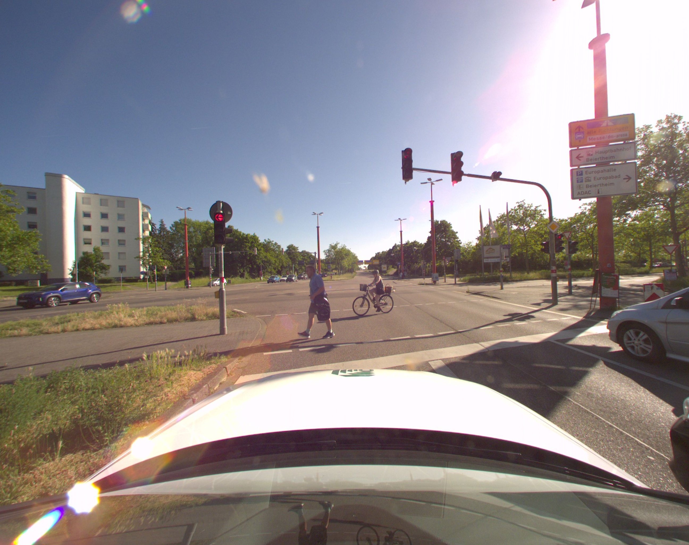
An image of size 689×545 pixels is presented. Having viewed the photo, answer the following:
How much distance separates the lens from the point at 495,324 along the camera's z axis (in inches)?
290

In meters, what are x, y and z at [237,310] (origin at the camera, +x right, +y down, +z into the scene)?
(-4.50, 1.57, 10.34)

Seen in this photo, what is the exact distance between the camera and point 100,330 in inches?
317

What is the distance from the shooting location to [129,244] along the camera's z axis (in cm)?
5617

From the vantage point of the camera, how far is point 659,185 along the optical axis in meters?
21.5

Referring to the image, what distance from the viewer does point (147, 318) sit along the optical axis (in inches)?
356

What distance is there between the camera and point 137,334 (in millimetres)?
7131

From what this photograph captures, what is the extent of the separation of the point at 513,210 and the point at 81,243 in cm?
7935

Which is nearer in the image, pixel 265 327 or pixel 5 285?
pixel 265 327

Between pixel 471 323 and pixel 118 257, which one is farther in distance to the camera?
pixel 118 257

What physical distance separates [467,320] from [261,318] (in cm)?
700

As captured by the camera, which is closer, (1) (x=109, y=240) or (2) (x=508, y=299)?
(2) (x=508, y=299)

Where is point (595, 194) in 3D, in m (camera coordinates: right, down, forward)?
(9.13, -2.80, 9.55)

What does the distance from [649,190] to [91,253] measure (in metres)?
87.7

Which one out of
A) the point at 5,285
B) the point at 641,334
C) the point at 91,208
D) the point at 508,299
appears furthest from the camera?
the point at 91,208

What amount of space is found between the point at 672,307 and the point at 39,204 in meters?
79.8

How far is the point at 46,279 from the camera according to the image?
48.1 metres

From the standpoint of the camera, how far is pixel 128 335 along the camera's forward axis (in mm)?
7054

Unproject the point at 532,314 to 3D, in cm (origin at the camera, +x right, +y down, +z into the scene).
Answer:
(638, 149, 901)

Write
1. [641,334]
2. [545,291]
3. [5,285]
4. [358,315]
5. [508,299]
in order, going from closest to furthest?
[641,334] → [358,315] → [508,299] → [545,291] → [5,285]

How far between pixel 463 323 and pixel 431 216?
2653 centimetres

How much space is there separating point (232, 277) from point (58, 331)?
59730 millimetres

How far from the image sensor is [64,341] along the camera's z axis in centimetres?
669
